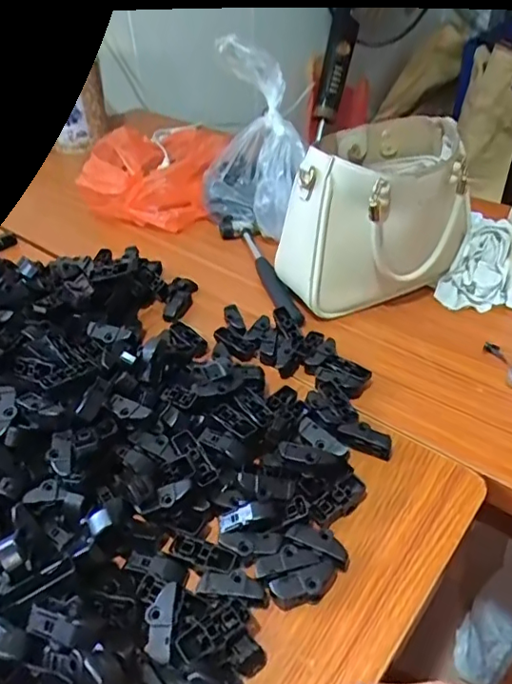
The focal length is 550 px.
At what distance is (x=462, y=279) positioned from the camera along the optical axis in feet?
2.06

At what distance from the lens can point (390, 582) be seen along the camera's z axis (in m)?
0.38

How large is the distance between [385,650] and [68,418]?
28.1cm

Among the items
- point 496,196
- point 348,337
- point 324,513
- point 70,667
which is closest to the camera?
point 70,667

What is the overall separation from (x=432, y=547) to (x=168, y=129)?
87.2 centimetres

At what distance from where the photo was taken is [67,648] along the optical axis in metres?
0.31

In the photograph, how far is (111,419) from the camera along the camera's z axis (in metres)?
0.44

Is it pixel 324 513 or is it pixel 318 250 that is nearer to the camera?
pixel 324 513

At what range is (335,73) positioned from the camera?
4.891 feet

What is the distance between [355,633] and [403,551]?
70mm

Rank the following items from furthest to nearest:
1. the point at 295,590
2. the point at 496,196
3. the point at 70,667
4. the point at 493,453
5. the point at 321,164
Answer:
the point at 496,196, the point at 321,164, the point at 493,453, the point at 295,590, the point at 70,667

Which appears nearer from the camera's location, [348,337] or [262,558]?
[262,558]

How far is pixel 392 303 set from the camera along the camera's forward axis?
2.025ft

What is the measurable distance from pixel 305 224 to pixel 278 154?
0.586 feet

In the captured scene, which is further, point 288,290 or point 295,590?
point 288,290

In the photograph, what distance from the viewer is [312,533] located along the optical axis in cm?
39.3

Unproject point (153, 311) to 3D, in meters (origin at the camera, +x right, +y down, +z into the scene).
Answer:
(-0.117, -0.035, 0.624)

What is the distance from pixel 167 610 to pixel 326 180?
39.7 centimetres

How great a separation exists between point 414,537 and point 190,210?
53.9cm

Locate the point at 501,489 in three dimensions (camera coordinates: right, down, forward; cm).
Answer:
(20.0, 12.0, 44.5)

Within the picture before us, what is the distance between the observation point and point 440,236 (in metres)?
0.59

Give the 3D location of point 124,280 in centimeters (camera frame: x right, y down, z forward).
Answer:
(-14.3, -6.6, 59.1)

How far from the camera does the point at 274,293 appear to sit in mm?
640
